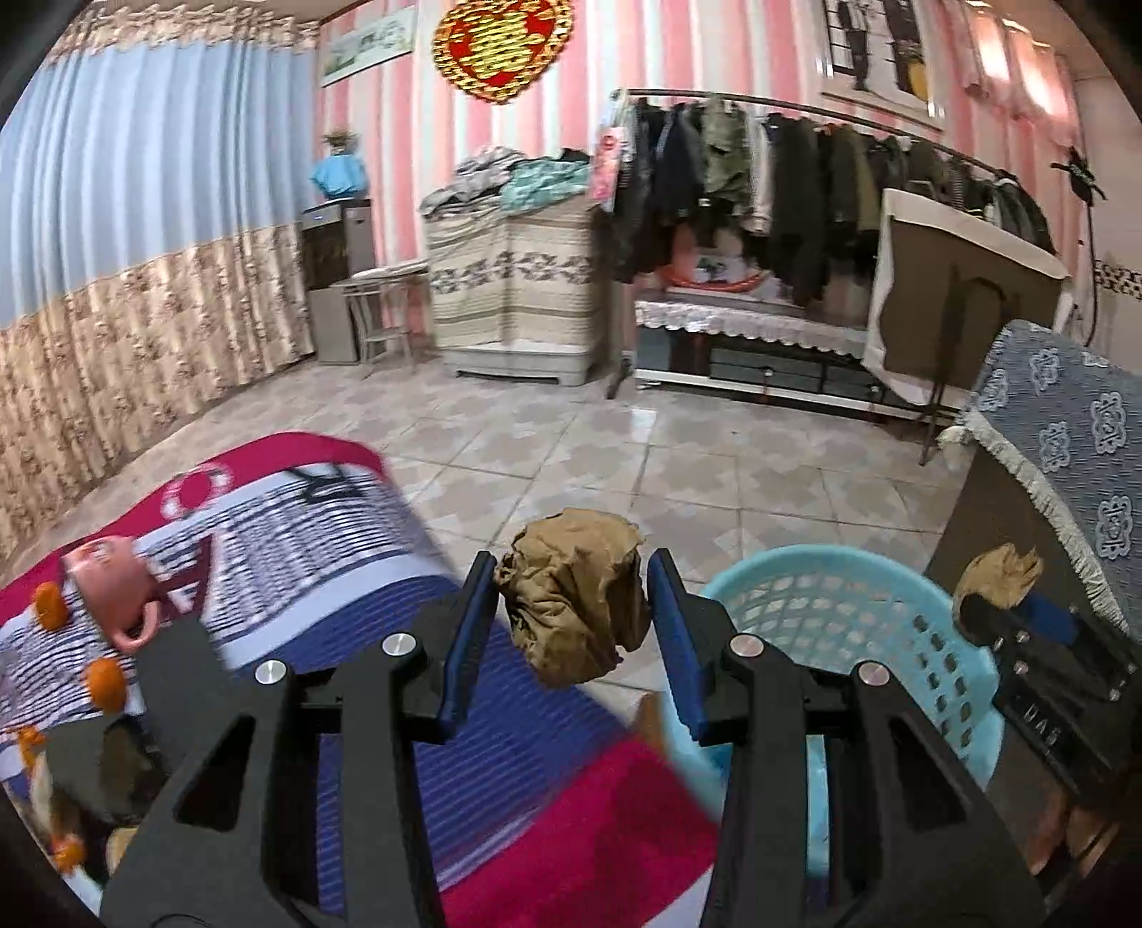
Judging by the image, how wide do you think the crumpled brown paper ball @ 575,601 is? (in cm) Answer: 3.6 cm.
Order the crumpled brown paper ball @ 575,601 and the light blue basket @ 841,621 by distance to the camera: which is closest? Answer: The crumpled brown paper ball.
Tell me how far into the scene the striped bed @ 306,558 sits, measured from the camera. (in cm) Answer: 27.3 cm.
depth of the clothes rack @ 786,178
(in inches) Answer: 49.4 in.
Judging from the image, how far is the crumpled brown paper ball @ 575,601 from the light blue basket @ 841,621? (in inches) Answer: 12.9 in.
